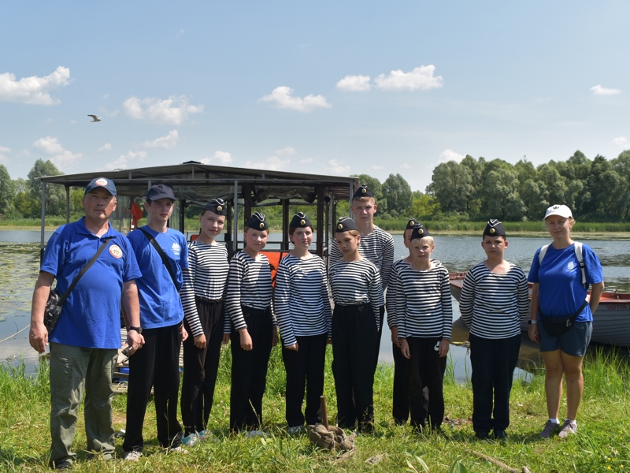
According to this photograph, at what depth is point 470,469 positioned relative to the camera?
3.13 meters

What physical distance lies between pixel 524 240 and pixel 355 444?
38.5m

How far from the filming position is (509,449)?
3.70 m

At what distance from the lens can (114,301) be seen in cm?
323

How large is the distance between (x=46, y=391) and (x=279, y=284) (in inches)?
118

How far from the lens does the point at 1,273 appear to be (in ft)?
62.8

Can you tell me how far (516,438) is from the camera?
13.2ft

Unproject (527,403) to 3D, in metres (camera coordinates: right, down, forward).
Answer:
(2.04, 1.60, 5.50)

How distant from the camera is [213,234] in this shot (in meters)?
3.77

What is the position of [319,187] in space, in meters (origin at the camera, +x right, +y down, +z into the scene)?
(0.07, -0.84, 9.70)

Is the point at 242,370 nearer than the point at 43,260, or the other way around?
the point at 43,260

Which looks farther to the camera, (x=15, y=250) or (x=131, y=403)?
(x=15, y=250)

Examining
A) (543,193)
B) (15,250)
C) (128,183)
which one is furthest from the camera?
(543,193)

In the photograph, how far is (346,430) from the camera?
3920 millimetres

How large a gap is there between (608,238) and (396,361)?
140 ft

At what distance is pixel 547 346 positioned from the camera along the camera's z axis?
4.04 metres

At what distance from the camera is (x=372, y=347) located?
3.93 m

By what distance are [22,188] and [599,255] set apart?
213ft

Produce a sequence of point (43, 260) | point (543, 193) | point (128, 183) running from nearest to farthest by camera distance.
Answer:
point (43, 260) → point (128, 183) → point (543, 193)

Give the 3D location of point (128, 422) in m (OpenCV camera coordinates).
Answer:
(-1.13, 1.13, 3.45)

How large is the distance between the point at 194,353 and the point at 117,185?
7.01 metres

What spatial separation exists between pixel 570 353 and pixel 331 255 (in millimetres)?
1820
